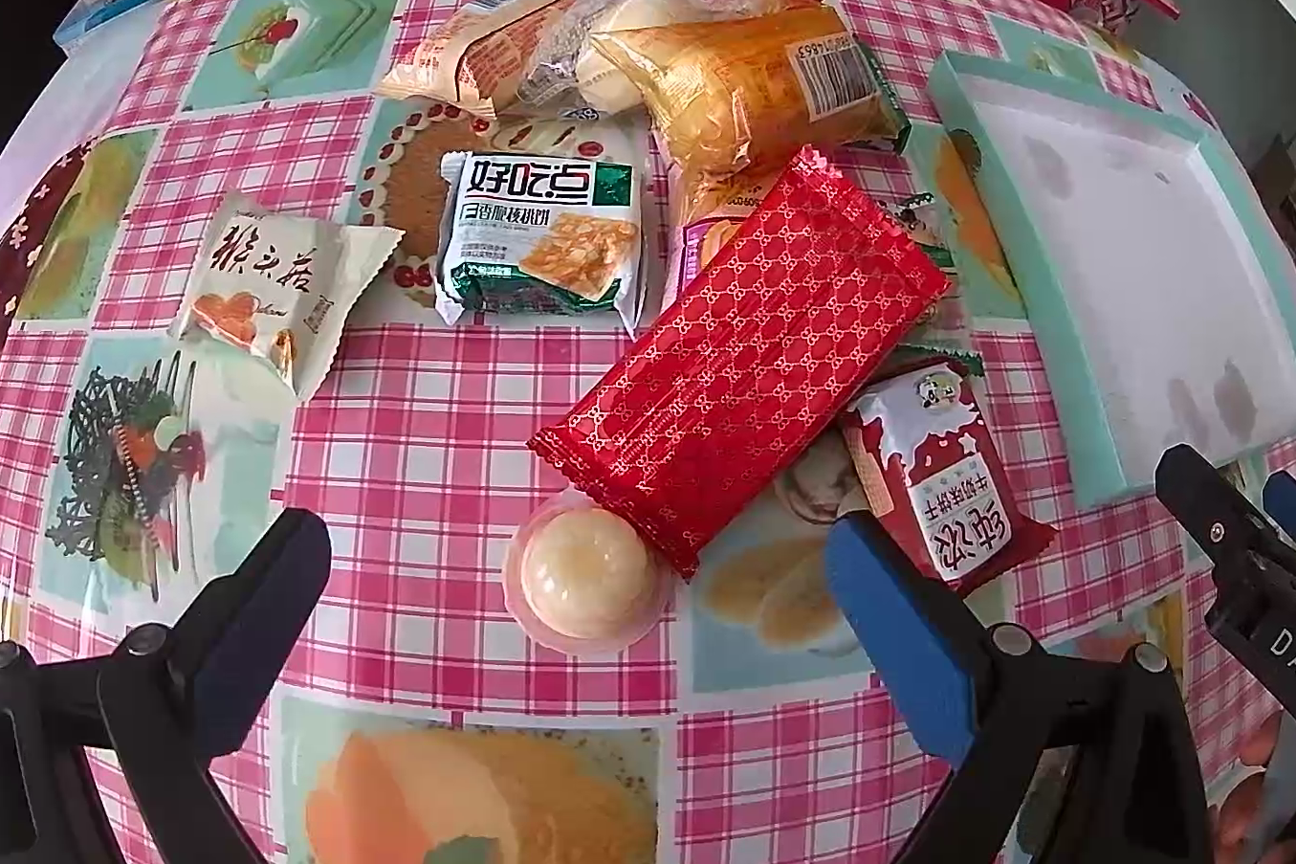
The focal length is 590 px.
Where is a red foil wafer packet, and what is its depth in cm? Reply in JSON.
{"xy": [749, 365], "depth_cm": 15.8}
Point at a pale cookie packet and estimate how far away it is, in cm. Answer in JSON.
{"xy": [276, 282], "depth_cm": 18.7}
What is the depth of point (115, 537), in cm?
16.3
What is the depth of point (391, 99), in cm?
25.1
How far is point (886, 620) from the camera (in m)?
0.08
